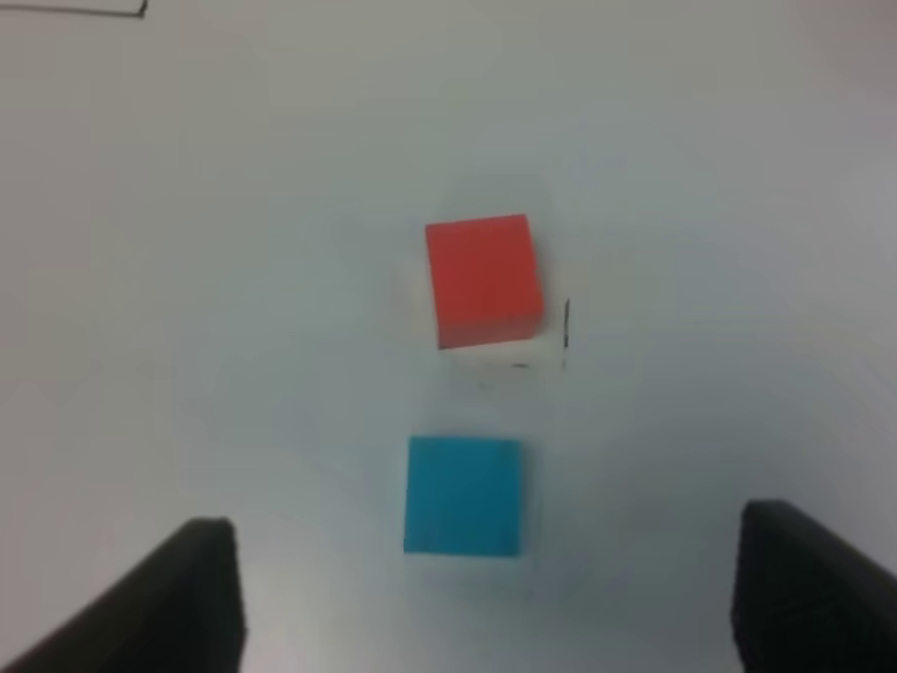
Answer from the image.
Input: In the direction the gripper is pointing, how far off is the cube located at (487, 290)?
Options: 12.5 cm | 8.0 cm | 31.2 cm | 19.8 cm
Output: 19.8 cm
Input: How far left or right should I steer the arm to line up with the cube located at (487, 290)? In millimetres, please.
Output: Right: 17 mm
